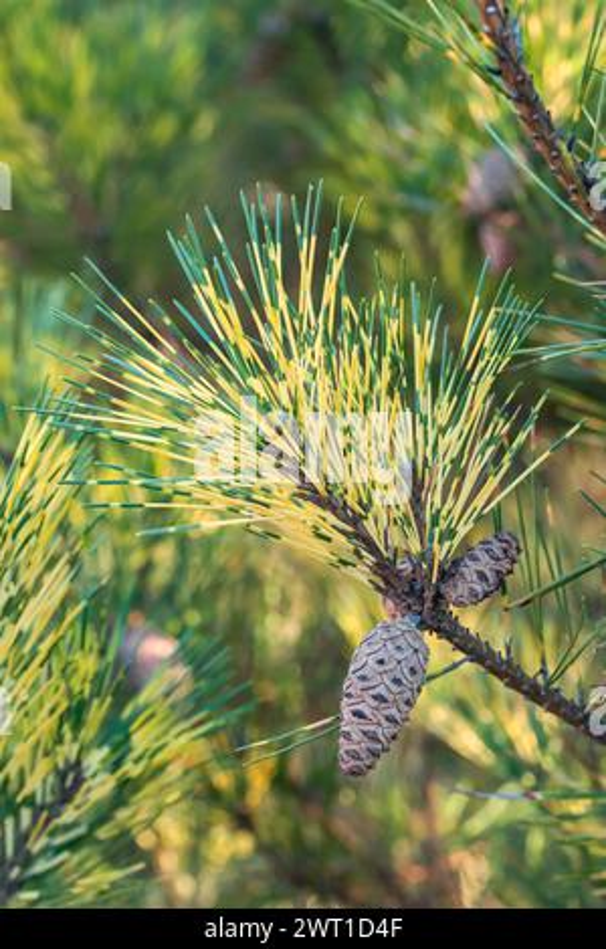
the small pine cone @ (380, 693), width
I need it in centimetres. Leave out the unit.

2.1

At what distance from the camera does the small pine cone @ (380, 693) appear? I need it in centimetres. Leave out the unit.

59.6

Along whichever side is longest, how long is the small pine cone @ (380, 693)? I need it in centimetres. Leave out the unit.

4.9

